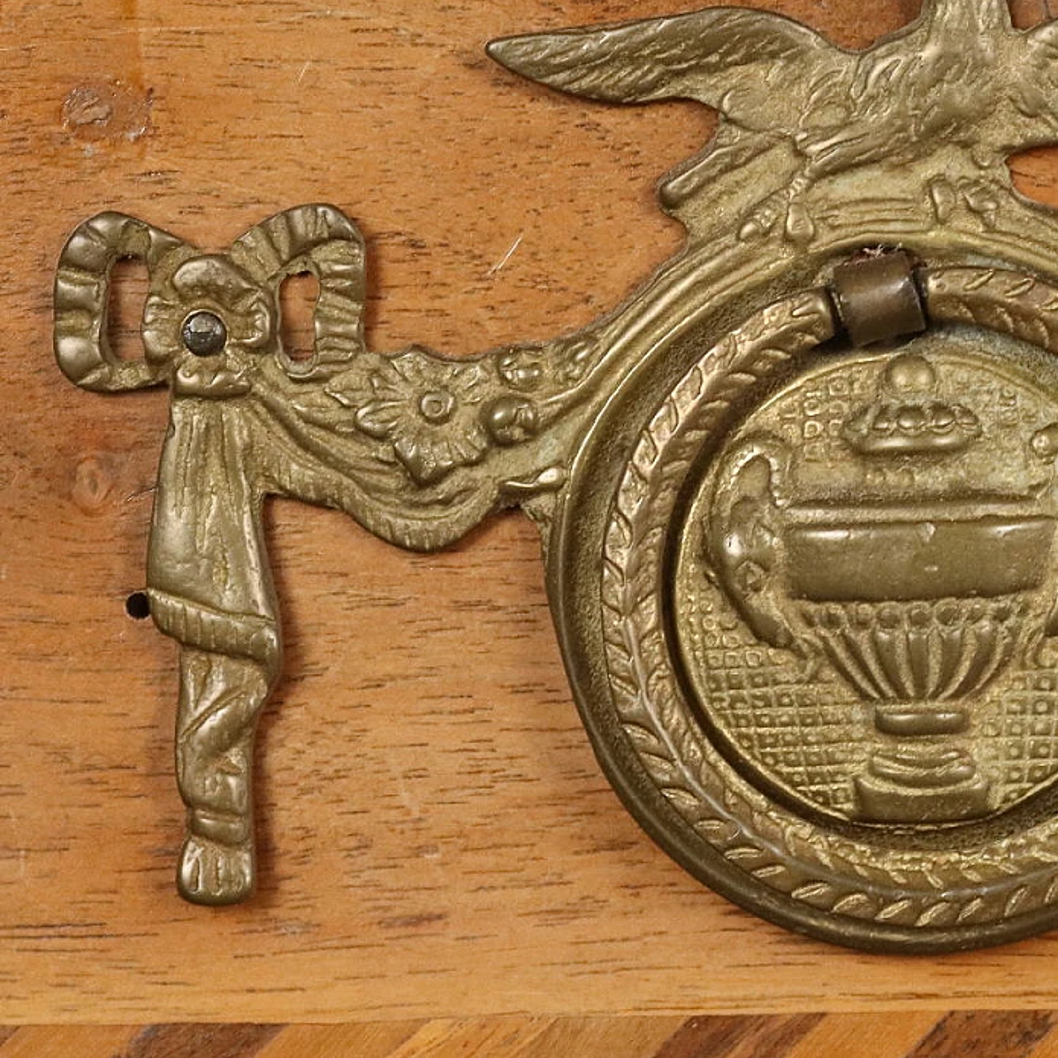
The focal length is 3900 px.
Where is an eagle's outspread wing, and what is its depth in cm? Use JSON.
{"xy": [687, 63], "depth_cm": 32.3}
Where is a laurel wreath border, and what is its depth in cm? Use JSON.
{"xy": [1023, 851], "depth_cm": 32.0}
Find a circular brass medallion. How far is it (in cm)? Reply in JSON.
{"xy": [918, 608], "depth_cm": 31.9}
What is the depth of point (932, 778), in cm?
32.0
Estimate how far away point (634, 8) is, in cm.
32.5
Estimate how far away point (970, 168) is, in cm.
32.4
